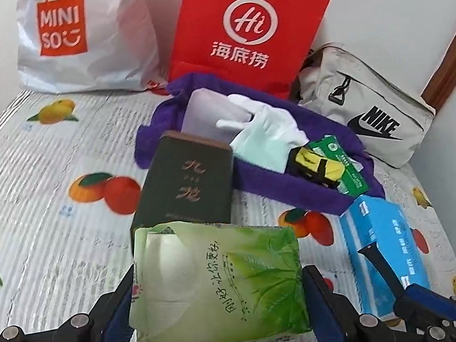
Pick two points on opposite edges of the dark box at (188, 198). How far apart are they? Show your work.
Real size ≈ 7.8 cm
Opposite edges: (142, 185), (230, 211)
Apparent size = √((230 − 142)² + (211 − 185)²) = 92 px
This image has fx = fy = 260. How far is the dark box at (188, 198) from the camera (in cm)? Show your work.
Depth = focal length × real size ÷ apparent size = 260 × 7.8 ÷ 92 = 22.0 cm
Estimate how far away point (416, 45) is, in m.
0.45
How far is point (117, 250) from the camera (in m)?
0.23
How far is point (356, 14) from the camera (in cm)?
41.3
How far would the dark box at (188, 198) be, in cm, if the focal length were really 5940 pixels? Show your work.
Depth = focal length × real size ÷ apparent size = 5940 × 7.8 ÷ 92 = 503.6 cm
